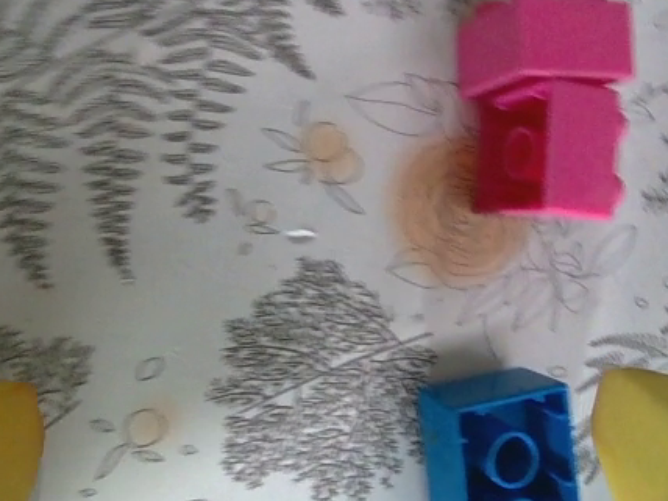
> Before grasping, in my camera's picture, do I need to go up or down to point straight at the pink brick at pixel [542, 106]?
up
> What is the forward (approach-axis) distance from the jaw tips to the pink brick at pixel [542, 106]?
7.1 centimeters
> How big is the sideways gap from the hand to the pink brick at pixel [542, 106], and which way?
right: 5.5 centimeters
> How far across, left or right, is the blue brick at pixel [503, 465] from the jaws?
right: 4.6 centimeters
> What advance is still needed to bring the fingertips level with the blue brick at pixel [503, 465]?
3.3 centimeters
